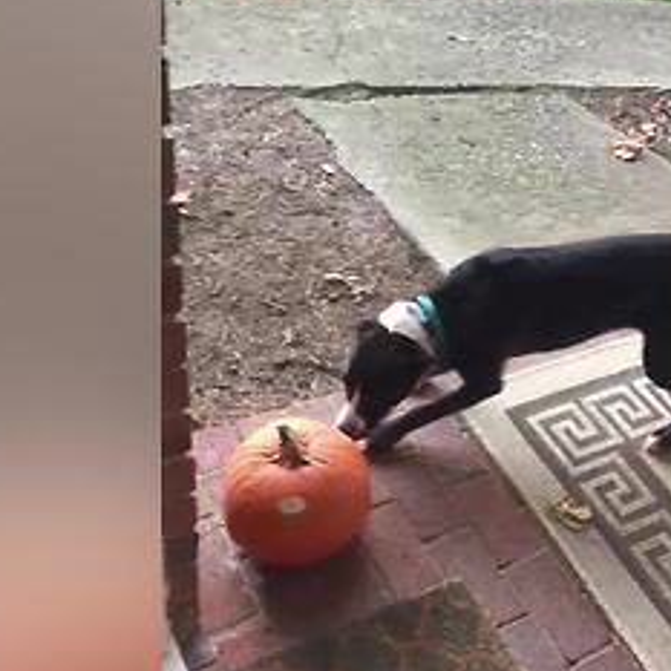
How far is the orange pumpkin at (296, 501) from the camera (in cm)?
134.0
